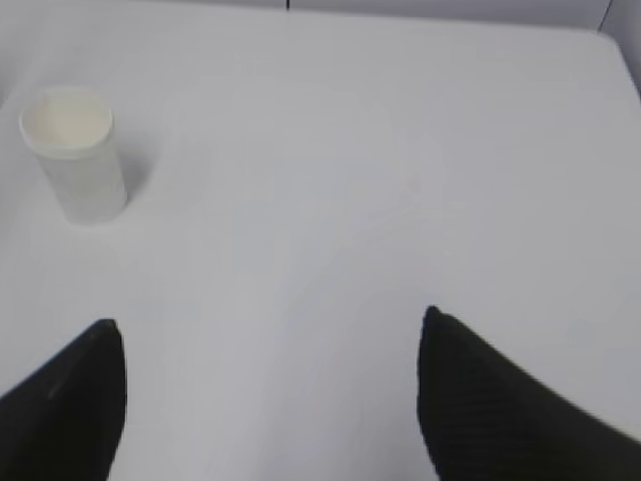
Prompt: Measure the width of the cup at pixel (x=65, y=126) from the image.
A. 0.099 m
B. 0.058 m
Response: B. 0.058 m

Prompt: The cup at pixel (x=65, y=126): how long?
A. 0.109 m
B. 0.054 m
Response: A. 0.109 m

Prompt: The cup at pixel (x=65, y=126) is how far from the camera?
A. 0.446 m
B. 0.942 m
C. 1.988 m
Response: A. 0.446 m

